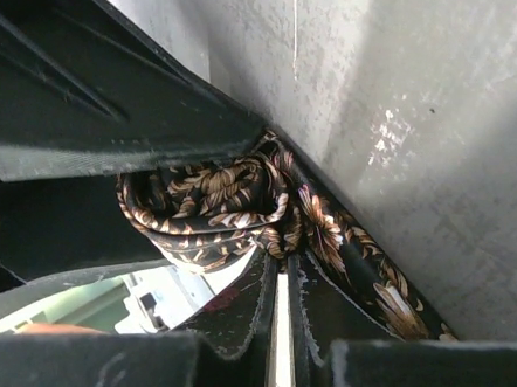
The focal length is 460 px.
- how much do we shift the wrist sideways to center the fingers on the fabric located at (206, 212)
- 2.1cm to the left
